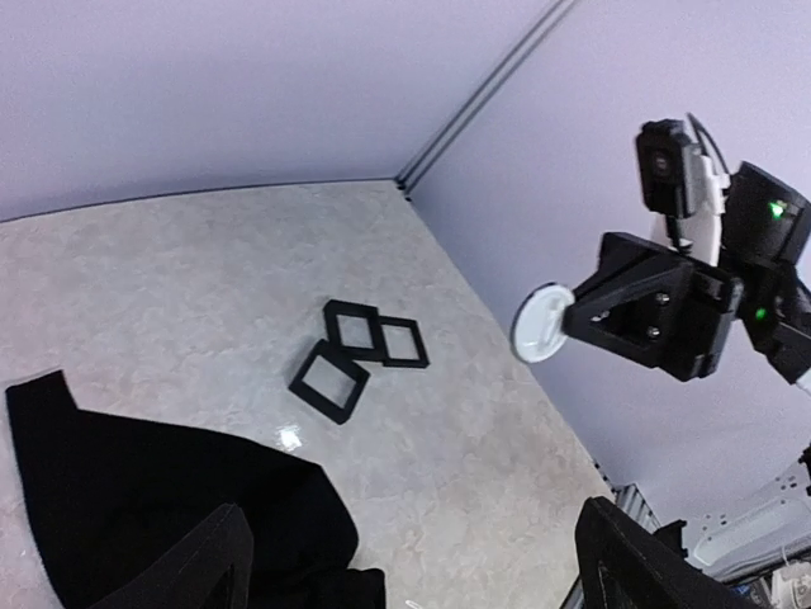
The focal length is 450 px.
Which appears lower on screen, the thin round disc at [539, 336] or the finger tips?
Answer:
The finger tips.
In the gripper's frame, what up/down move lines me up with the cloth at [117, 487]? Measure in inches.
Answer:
Down 6.5 inches.
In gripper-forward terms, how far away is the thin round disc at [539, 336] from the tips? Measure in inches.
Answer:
4.8 inches.
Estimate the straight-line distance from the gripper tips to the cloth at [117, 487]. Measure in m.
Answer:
0.310 meters.
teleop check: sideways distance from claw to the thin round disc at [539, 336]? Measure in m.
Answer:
Right 0.065 meters.
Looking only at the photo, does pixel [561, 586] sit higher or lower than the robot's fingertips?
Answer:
Lower.
